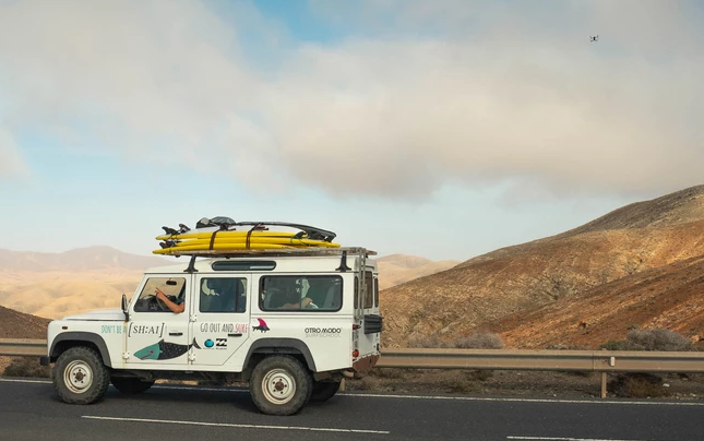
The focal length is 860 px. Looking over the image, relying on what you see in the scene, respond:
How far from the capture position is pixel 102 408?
1275 cm

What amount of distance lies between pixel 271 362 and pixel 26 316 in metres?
51.0

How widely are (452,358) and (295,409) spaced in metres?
4.48

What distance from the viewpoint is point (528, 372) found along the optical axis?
18.2 m

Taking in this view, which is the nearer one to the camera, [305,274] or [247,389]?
[305,274]

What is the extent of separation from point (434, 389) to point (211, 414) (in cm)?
542

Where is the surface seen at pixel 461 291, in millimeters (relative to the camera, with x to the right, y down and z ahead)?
(8049, 5316, 64120)

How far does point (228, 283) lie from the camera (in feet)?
41.7

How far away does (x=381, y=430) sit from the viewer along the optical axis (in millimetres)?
11020

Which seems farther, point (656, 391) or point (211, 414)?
point (656, 391)

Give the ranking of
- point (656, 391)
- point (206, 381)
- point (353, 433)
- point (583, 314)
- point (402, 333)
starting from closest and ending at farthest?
point (353, 433), point (206, 381), point (656, 391), point (583, 314), point (402, 333)

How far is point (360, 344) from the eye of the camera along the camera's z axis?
12.5 m

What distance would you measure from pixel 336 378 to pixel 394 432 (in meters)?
1.94

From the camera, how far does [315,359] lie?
1218cm

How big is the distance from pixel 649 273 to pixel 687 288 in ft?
31.2

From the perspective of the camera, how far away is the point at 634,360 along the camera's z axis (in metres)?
15.2

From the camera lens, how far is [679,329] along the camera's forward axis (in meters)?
35.2

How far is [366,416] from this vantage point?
12.3m

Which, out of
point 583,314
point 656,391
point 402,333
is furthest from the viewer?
point 402,333

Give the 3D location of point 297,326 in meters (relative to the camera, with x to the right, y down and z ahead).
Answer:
(-0.79, 1.53, 12.25)

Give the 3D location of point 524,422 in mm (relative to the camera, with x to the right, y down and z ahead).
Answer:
(2307, 2721, 11658)

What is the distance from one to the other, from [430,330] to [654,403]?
150 ft
